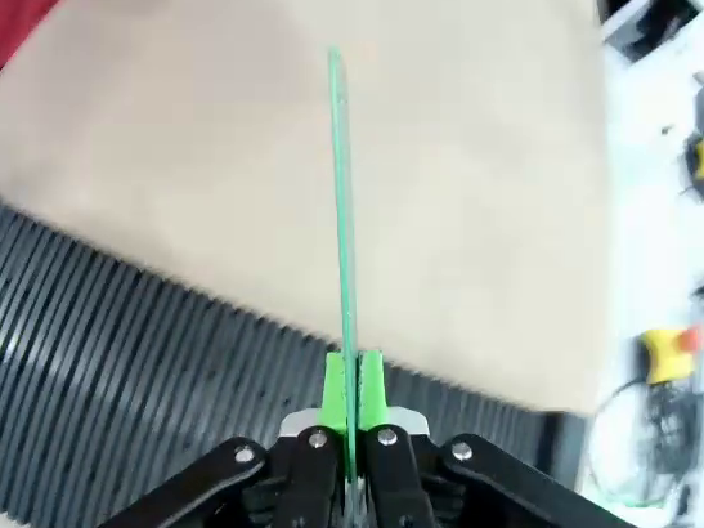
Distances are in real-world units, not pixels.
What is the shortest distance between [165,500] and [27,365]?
0.205 meters

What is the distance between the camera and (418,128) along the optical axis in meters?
0.392

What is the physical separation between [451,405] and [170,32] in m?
0.366

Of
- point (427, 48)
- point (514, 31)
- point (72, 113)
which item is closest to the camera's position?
point (72, 113)

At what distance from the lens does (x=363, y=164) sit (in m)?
0.362

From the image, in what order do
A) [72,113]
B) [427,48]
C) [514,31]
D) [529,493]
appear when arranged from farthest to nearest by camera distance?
1. [514,31]
2. [427,48]
3. [72,113]
4. [529,493]

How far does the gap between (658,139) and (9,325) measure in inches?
39.60

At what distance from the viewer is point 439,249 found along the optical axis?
1.192ft

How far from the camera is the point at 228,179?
1.051ft

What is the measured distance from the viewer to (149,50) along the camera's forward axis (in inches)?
12.91

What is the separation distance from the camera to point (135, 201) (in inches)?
11.54

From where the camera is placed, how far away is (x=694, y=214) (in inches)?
30.07

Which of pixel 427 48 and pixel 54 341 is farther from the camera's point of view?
pixel 427 48

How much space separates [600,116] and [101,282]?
554 millimetres

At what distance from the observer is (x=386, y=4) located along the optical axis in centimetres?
42.7

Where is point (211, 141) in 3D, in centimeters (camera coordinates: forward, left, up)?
(32.5, 10.3, 9.0)

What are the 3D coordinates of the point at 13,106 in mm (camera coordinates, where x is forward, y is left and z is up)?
(277, 261, 119)

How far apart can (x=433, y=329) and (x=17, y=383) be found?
0.286 meters

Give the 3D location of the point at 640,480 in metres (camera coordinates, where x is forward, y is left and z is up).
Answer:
(0.540, -0.421, -0.321)

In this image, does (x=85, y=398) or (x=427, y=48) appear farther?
(x=427, y=48)

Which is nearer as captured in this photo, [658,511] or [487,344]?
[487,344]

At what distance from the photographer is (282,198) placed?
331 millimetres

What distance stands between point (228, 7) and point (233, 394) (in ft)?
1.069
